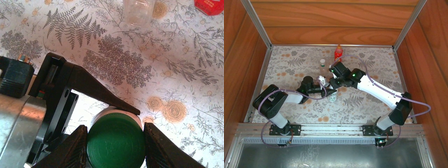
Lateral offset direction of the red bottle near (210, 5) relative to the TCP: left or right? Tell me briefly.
Hmm, right.
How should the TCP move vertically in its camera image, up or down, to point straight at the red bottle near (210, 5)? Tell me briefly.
Nudge it up.
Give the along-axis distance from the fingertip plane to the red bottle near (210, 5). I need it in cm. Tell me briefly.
Roughly 22.7 cm.
